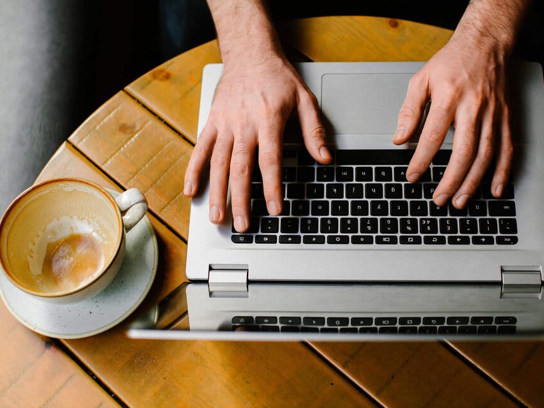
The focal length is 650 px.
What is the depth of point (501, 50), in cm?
61.7
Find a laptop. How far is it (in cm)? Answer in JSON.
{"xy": [379, 230], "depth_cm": 56.3}
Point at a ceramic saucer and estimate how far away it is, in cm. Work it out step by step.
Location: (98, 304)
Edge pixels: (23, 324), (156, 263)
Span in the image = sqrt((156 - 23)^2 + (324 - 263)^2) = 146 px
Actual span ≈ 12.4 cm
Depth = focal length * actual span / span in the image = 650 * 12.4 / 146 = 55.2 cm
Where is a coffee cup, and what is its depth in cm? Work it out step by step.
Location: (66, 239)
Edge pixels: (0, 269), (145, 201)
Span in the image = sqrt((145 - 0)^2 + (269 - 201)^2) = 160 px
Actual span ≈ 13.7 cm
Depth = focal length * actual span / span in the image = 650 * 13.7 / 160 = 55.7 cm
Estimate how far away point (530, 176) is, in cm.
57.9
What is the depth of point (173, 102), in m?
0.643
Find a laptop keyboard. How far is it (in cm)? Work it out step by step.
Location: (375, 204)
Edge pixels: (251, 199), (515, 212)
Span in the image = sqrt((515 - 251)^2 + (212 - 199)^2) = 264 px
Actual span ≈ 23.2 cm
Depth = focal length * actual span / span in the image = 650 * 23.2 / 264 = 57.1 cm
